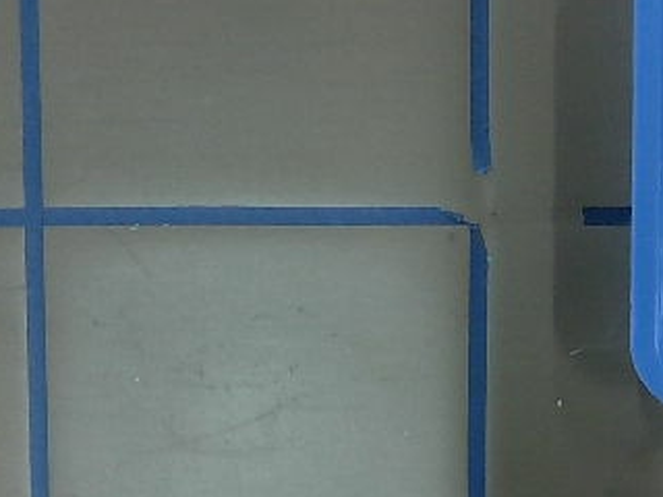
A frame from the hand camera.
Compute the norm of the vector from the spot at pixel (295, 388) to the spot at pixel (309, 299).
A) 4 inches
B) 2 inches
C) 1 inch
B
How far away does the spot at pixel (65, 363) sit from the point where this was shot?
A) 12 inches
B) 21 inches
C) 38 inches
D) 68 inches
B
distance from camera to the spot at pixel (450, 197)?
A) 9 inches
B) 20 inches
B
